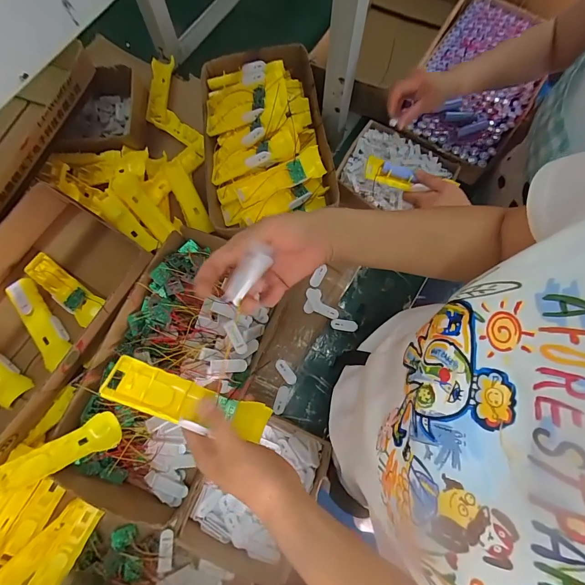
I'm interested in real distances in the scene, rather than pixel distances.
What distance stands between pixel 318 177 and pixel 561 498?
543mm

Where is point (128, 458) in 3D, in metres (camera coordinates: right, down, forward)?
(-0.249, 0.253, 0.531)

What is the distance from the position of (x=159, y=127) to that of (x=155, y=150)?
49 millimetres

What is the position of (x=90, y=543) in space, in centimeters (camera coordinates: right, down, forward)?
(-30.5, 38.0, 52.8)

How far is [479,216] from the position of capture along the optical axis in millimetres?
372

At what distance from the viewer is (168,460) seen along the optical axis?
1.785ft

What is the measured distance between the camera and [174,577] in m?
0.526

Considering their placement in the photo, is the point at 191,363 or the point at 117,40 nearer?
the point at 191,363

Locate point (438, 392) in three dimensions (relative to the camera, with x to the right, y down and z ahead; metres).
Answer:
(0.098, 0.068, 0.236)

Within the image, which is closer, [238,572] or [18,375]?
[238,572]

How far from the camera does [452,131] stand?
645 millimetres

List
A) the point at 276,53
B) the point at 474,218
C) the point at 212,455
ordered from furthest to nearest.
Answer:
the point at 276,53 > the point at 474,218 > the point at 212,455

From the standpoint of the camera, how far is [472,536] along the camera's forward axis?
18.2cm

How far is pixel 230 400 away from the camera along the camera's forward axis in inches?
13.87

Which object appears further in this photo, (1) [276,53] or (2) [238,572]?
(1) [276,53]

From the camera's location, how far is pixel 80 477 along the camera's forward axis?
20.29 inches

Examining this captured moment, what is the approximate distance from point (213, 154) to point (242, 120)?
79mm

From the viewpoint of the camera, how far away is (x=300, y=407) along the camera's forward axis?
614 mm

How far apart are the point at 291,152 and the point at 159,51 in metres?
0.429

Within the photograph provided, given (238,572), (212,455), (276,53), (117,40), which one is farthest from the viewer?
(117,40)

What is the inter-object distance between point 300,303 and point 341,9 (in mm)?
442

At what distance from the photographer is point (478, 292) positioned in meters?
0.242

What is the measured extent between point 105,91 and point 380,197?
612mm
